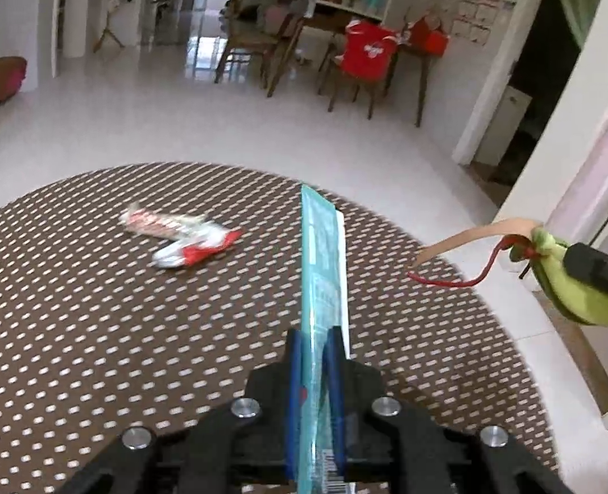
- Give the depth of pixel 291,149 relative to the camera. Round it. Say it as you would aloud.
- seven feet
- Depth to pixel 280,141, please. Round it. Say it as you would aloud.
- seven feet
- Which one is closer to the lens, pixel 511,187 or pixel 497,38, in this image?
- pixel 497,38
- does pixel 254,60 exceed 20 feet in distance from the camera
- no
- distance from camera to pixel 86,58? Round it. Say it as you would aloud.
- nine feet
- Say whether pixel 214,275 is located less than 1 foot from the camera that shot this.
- yes
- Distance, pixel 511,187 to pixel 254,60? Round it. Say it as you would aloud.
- nine feet
